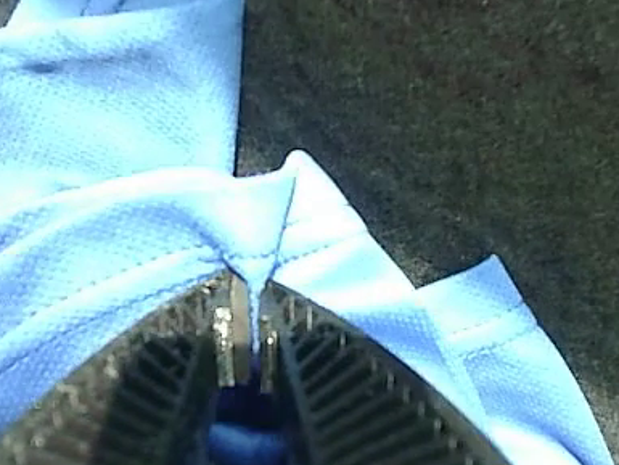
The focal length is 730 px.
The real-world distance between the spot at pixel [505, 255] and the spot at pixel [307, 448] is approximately 9.4 cm.
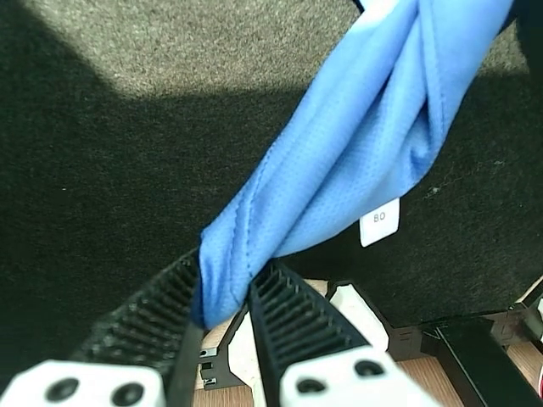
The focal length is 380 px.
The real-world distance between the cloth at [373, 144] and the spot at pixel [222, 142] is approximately 9.0 cm.
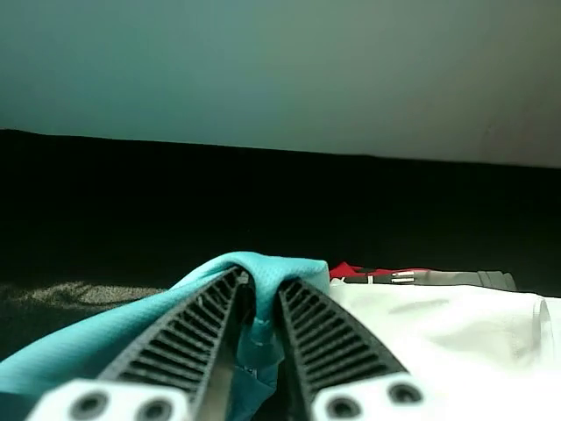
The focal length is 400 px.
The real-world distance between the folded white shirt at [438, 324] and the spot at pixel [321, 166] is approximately 23.2 cm.
